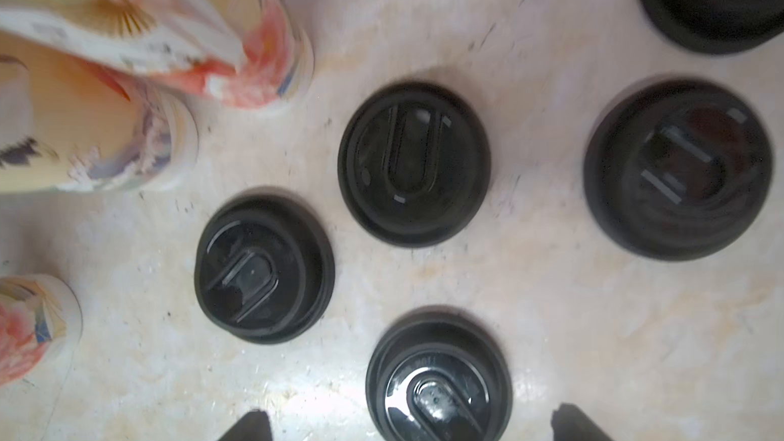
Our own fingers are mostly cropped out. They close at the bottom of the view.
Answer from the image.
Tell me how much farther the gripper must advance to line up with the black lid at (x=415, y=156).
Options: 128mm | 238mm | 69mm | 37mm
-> 128mm
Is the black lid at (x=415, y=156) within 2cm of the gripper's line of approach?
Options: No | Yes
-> No
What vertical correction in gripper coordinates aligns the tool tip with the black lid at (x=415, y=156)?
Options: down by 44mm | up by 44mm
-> up by 44mm
